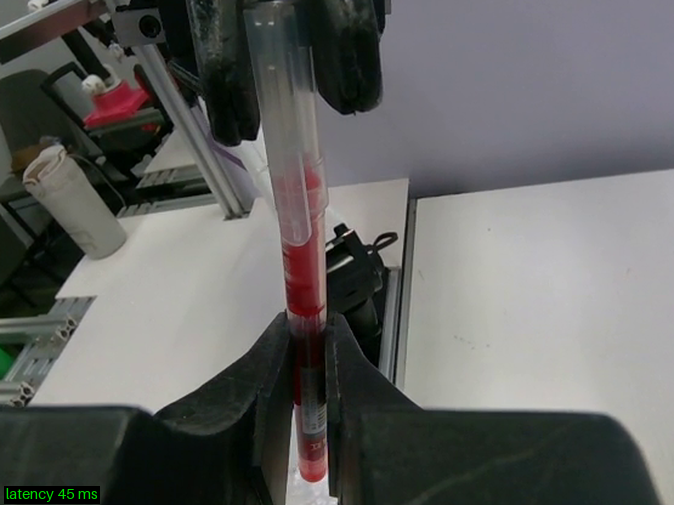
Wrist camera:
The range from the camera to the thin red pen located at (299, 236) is 108 millimeters.
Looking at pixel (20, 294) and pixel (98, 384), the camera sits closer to pixel (98, 384).
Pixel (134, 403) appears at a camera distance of 596 millimeters.
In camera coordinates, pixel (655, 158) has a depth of 666 millimeters.
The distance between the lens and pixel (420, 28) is 600 millimeters.
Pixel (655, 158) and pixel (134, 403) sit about 776 millimeters from each other.
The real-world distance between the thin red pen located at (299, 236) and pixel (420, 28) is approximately 576 millimeters.
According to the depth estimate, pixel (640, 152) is 664 millimeters from the camera.
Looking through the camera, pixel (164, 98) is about 689 millimeters away.
